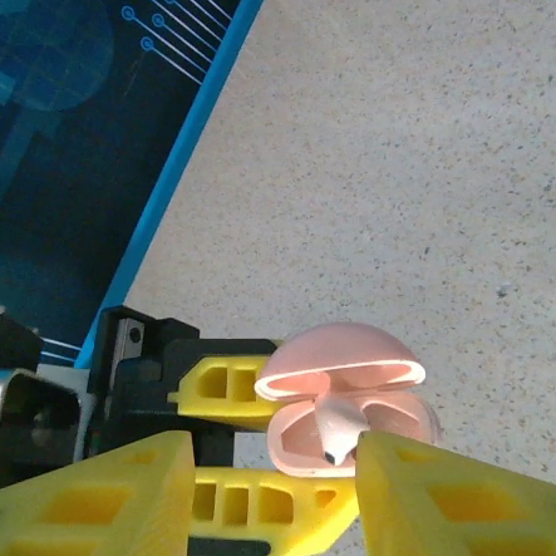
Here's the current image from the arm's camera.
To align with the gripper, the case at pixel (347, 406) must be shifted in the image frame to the left.
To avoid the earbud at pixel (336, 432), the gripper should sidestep left.
